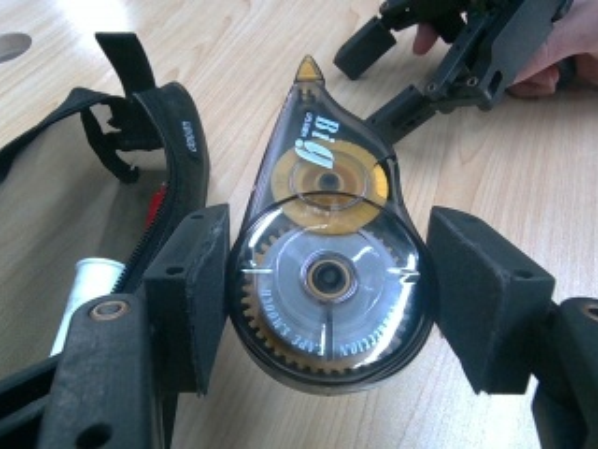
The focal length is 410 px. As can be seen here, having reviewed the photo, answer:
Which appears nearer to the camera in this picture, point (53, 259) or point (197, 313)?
point (197, 313)

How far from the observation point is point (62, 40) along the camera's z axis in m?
0.35

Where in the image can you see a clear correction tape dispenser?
[329,253]

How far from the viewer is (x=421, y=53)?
273 mm

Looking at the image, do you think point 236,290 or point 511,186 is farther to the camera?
point 511,186

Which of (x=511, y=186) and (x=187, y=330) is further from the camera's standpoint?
(x=511, y=186)

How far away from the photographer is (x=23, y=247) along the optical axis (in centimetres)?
22.0

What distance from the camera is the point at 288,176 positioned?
0.10 meters

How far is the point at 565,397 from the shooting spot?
0.214 feet

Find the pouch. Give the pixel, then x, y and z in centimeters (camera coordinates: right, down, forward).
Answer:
(36, 188), at (-16.3, -2.3, 24.7)

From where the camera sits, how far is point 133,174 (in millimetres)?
245

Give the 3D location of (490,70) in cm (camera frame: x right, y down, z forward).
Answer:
(9.3, -7.5, 19.7)

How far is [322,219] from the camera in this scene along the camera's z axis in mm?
91

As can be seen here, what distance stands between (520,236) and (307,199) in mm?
165

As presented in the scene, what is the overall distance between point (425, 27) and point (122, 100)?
196 mm

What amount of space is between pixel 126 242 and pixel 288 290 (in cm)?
16.2

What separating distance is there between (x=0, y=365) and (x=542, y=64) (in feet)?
1.03

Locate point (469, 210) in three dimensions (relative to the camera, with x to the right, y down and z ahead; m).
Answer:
(0.094, -0.008, 0.224)

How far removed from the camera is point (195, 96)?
293 millimetres
